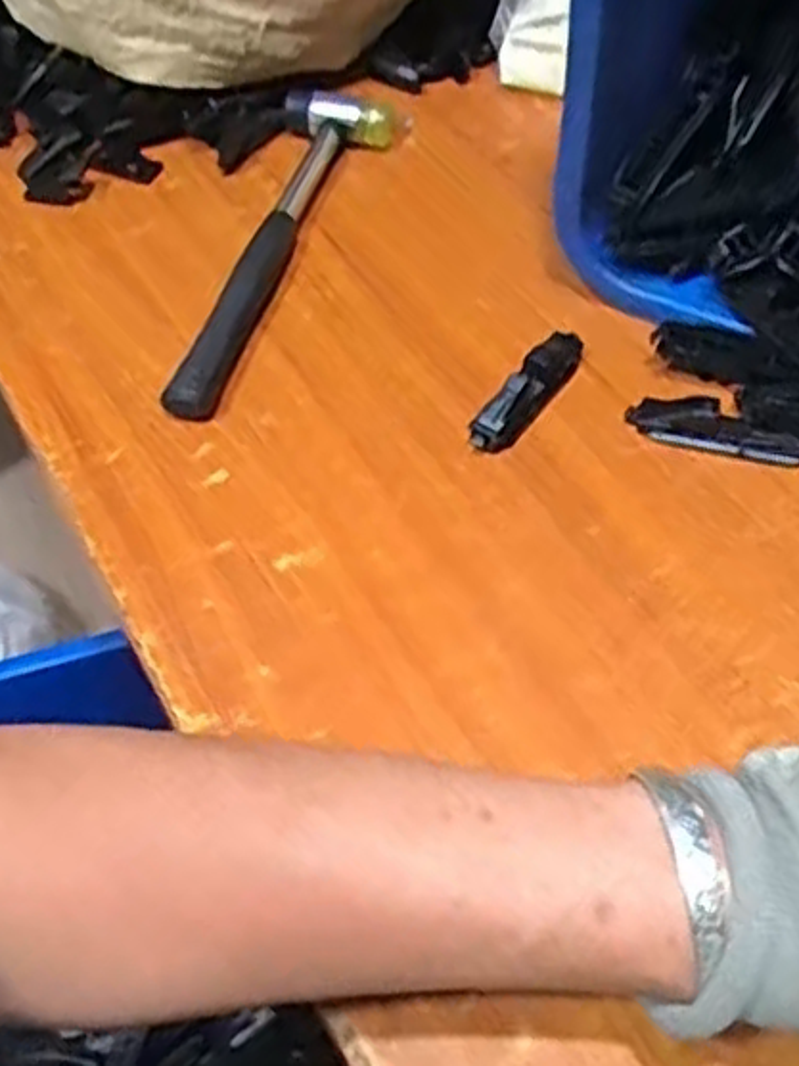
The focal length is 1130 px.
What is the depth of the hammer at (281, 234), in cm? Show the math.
Opposite edges: (365, 99), (163, 408)
Actual size across the line of sight ≈ 18.5 cm
Size in pixels = √((365 - 163)² + (408 - 99)²) = 369 px
Depth = focal length × actual size / size in pixels = 1130 × 18.5 / 369 = 56.7 cm
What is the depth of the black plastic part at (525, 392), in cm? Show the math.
Opposite edges: (575, 334), (475, 449)
Actual size across the line of sight ≈ 6.7 cm
Size in pixels = √((575 - 475)² + (449 - 334)²) = 152 px
Depth = focal length × actual size / size in pixels = 1130 × 6.7 / 152 = 49.8 cm
